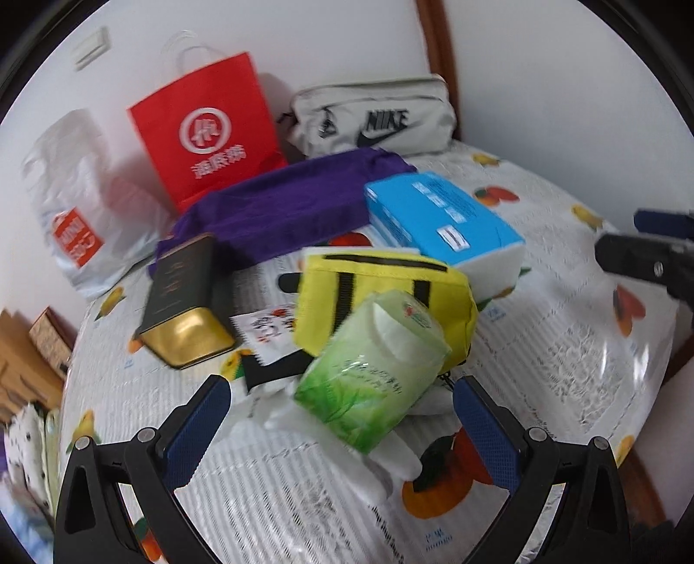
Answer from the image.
What depth does the camera see the grey Nike bag at column 372, row 118 at?
=> 401 mm
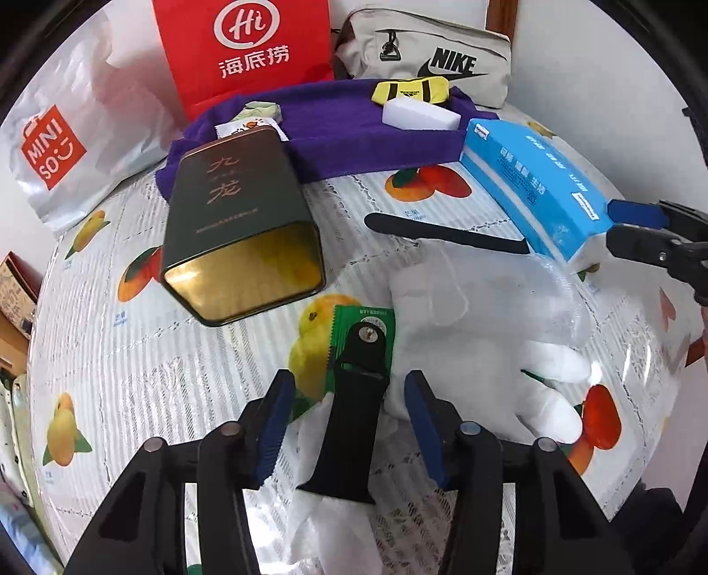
What depth does the camera see the white glove at column 482, row 354 at?
=> 124 mm
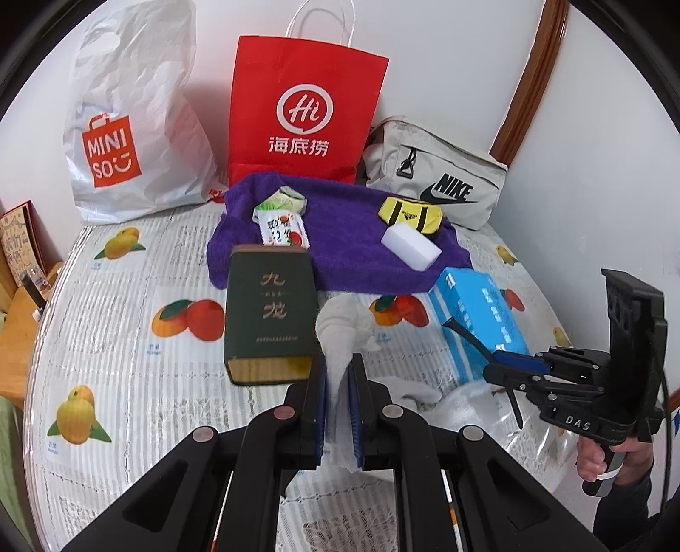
What depth does the camera see the dark green rectangular tin at column 270, row 314 at?
=> 198 mm
